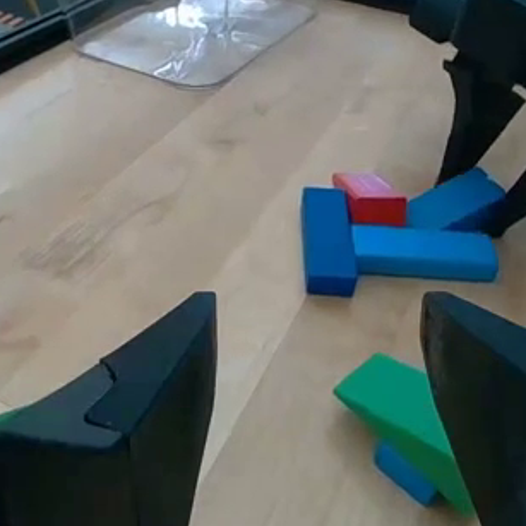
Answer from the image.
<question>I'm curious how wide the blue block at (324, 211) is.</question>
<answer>Probably around 2.5 cm.</answer>
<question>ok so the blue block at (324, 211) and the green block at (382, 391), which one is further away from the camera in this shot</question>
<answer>I'd go with the blue block.</answer>
